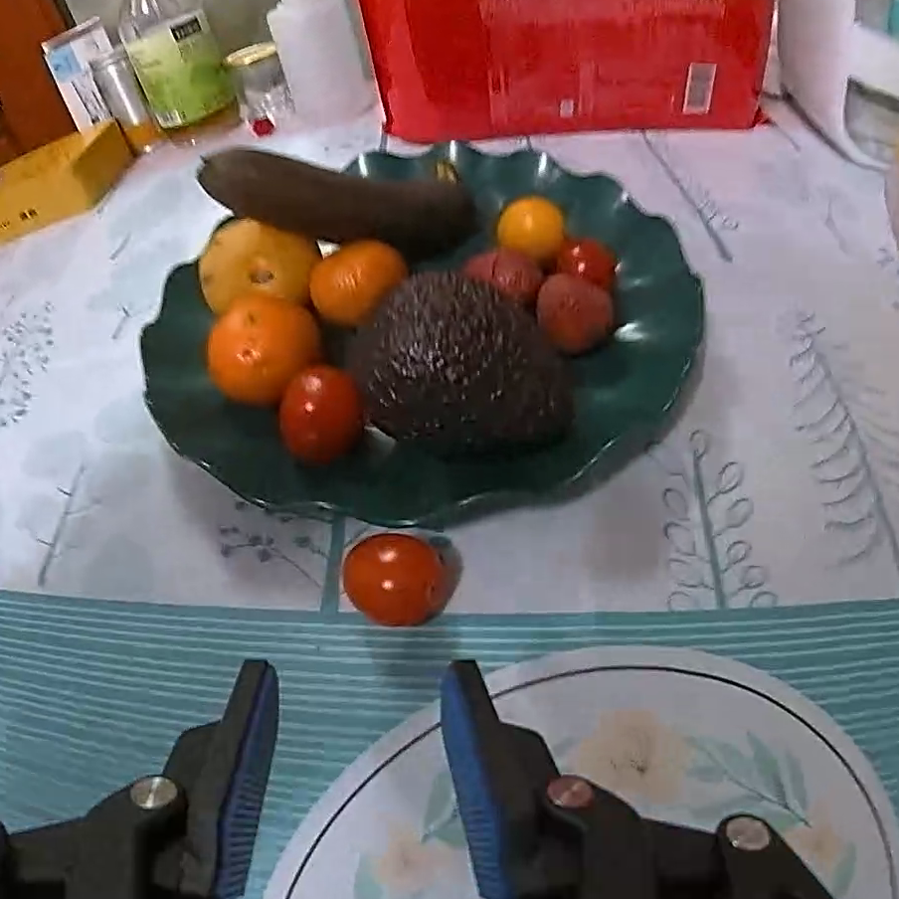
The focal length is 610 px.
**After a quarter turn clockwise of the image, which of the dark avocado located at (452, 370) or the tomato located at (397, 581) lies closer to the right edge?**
the dark avocado

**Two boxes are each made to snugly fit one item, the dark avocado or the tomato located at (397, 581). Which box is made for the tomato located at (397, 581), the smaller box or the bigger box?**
the smaller box

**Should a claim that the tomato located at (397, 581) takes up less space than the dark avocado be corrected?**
no

